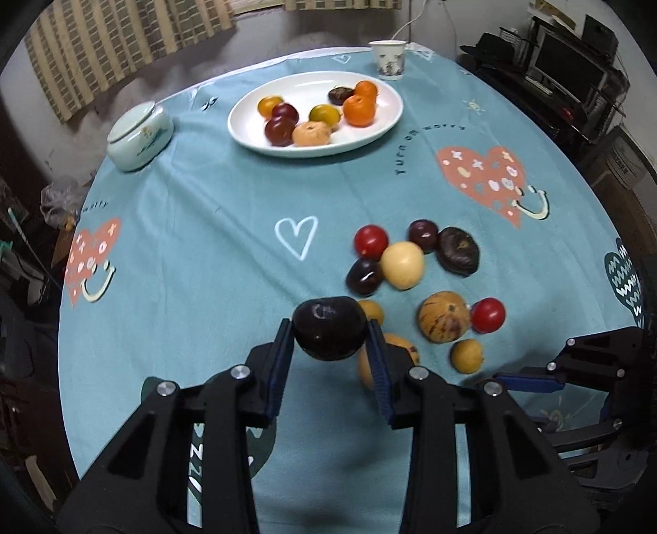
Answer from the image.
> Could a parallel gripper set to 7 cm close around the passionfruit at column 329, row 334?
yes
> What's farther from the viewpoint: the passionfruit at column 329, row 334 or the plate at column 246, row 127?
the plate
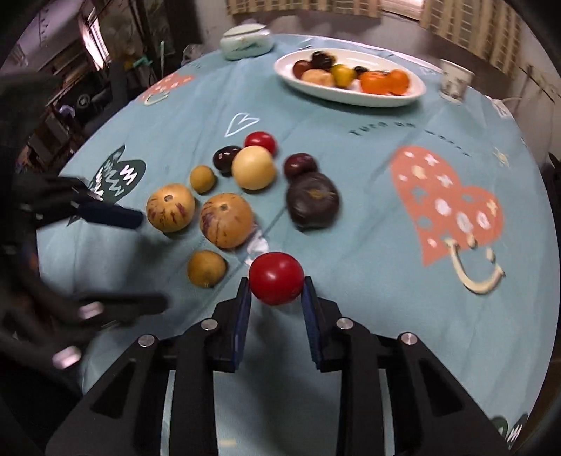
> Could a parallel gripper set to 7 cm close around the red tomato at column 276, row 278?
yes
